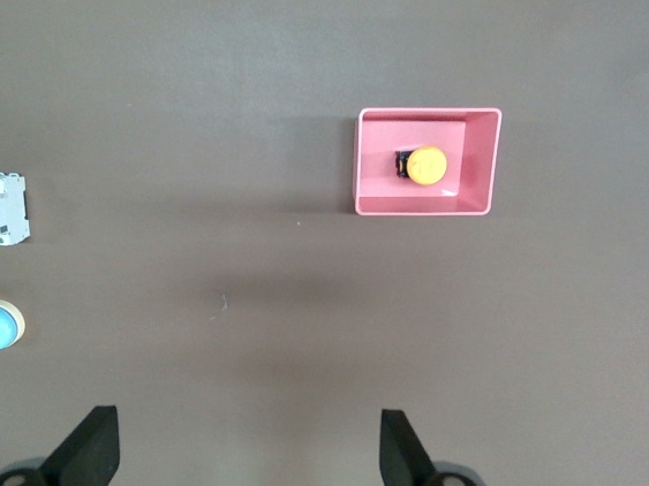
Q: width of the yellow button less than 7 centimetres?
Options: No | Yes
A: Yes
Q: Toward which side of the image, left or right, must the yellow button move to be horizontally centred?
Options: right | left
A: left
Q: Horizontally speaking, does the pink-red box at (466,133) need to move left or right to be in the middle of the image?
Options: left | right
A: left
